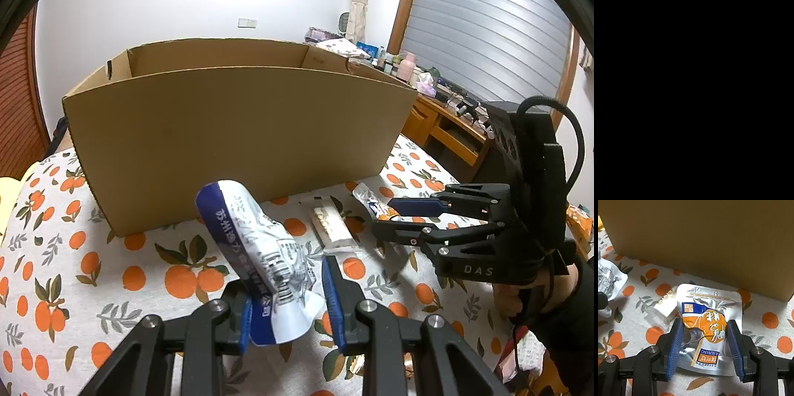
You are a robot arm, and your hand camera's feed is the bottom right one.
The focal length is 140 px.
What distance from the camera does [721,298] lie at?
0.136m

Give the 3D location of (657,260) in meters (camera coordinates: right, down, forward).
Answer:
(-0.058, -0.054, 0.202)

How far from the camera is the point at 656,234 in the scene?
156 mm

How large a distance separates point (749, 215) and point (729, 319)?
0.298 ft

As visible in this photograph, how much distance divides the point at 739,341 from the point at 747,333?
5.3 cm

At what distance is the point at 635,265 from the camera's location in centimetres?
21.9

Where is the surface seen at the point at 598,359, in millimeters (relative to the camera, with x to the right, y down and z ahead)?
(-115, 75, 128)

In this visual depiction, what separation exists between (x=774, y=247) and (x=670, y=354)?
0.115 meters

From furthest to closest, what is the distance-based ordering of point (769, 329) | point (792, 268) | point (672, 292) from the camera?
point (672, 292) → point (769, 329) → point (792, 268)

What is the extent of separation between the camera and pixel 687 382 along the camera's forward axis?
0.377 ft

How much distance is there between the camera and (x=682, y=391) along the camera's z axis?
0.361 ft

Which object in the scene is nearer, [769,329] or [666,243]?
[769,329]

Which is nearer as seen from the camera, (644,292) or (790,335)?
(790,335)

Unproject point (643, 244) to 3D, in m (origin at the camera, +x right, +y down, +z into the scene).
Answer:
(-0.075, -0.074, 0.183)

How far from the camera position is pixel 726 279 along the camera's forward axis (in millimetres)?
168

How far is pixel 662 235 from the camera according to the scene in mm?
153

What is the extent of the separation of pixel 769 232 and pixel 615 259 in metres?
0.261

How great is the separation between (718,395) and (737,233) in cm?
14.3

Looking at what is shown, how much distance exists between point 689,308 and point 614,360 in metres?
0.075

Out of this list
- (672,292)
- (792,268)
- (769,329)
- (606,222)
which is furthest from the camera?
(606,222)

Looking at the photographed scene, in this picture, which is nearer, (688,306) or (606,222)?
(688,306)

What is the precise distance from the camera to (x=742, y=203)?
0.282 feet

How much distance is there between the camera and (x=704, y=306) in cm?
12.6
